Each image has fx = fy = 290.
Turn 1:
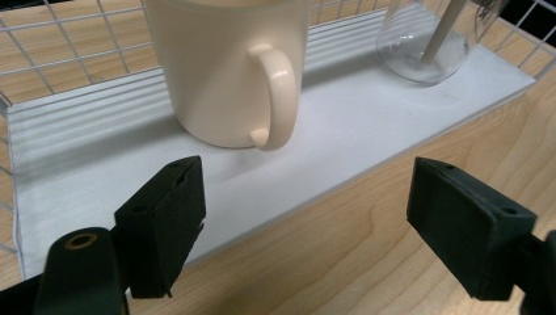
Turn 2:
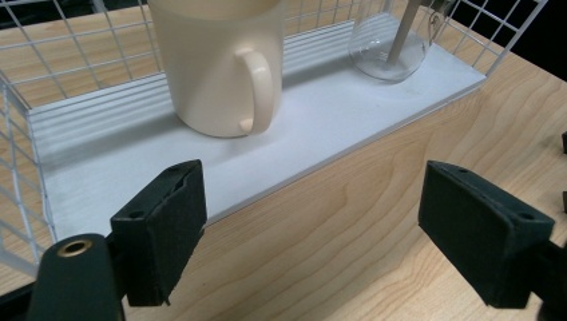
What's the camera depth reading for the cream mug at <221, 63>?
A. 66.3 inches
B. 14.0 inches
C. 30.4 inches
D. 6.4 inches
D.
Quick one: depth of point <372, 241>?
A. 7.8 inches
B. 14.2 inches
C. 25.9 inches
A.
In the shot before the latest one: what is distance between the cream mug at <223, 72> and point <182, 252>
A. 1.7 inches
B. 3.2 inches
B.
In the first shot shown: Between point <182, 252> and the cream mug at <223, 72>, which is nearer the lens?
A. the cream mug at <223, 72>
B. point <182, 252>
B.
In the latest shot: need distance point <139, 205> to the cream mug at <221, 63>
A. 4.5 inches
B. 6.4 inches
A.
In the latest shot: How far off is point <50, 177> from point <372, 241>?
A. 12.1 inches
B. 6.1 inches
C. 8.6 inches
C.
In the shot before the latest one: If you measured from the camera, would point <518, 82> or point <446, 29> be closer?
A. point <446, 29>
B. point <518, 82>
A.
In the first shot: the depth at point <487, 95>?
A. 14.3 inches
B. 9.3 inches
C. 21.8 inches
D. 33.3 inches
B.
